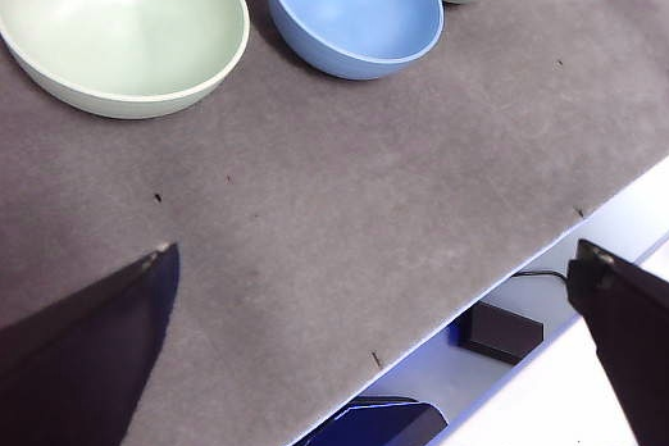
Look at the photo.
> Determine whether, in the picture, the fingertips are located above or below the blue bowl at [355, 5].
below
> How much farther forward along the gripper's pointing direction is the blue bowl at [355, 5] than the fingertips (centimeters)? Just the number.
37.0
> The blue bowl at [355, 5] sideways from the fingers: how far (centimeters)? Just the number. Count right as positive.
-1.8
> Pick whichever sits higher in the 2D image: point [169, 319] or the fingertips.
the fingertips
